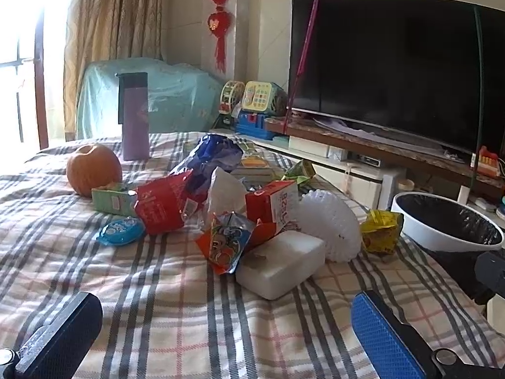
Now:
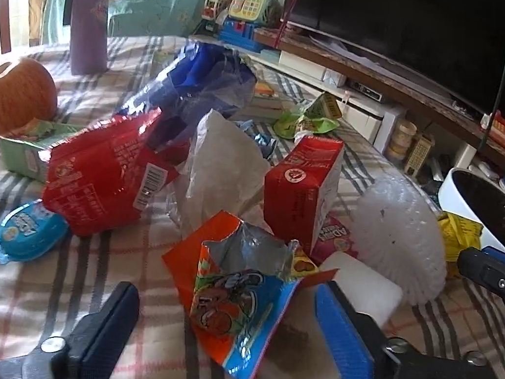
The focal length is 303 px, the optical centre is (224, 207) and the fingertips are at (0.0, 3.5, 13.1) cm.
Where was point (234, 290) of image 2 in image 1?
[228, 238]
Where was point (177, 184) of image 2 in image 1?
[203, 210]
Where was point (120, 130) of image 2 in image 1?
[173, 179]
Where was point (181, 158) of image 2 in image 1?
[205, 198]
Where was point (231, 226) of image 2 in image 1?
[227, 213]
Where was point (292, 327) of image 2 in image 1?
[259, 255]
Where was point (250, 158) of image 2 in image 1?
[239, 190]
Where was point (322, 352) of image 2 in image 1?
[272, 261]
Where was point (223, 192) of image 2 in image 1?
[226, 208]
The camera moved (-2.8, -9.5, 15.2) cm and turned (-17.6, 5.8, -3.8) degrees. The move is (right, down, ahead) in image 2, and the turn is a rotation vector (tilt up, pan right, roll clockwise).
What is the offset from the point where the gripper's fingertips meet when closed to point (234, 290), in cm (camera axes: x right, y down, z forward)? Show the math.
Match in image 1: (228, 238)
Lens distortion: small
With the camera's turn undone = (228, 238) rotated by (17.6, -5.8, 3.8) degrees = (198, 143)
Shift in y = 143 - 290 = -147 px
Pixels from centre = 143 - 207 = -64 px
Depth = (focal length · move down - pixels from centre · move ahead) / shift = (303 · (-9.5) - (-64) · 15.2) / (-147) = (-2878.5 - (-972.8)) / (-147) = -1905.7 / (-147) = 13.0 cm
Right of the camera = (x - centre x) · depth / focal length = (234 - 224) · 13.0 / 303 = 0.4 cm
Down from the camera = (y - centre y) · depth / focal length = (290 - 207) · 13.0 / 303 = 3.6 cm
From the fingertips = (right, down, depth) - fingertips = (0.4, 3.6, 13.0) - (0.0, 3.5, 13.1) = (0.4, 0.1, -0.1) cm
If I closed now, would that point be between the fingertips? yes
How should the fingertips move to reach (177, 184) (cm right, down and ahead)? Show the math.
Match in image 1: (203, 210)
Lens distortion: small
With the camera's turn undone = (203, 210) rotated by (17.6, -5.8, 3.8) degrees = (173, 111)
Shift in y = 111 - 184 = -73 px
Pixels from centre = 111 - 207 = -96 px
Depth = (focal length · move down - pixels from centre · move ahead) / shift = (303 · (-9.5) - (-96) · 15.2) / (-73) = (-2878.5 - (-1459.2)) / (-73) = -1419.3 / (-73) = 19.4 cm
Right of the camera = (x - centre x) · depth / focal length = (177 - 224) · 19.4 / 303 = -3.0 cm
Down from the camera = (y - centre y) · depth / focal length = (184 - 207) · 19.4 / 303 = -1.5 cm
From the fingertips = (right, down, depth) - fingertips = (-3.0, -1.5, 19.4) - (0.0, 3.5, 13.1) = (-3.0, -5.0, 6.3) cm
If I closed now, would that point be between the fingertips? no
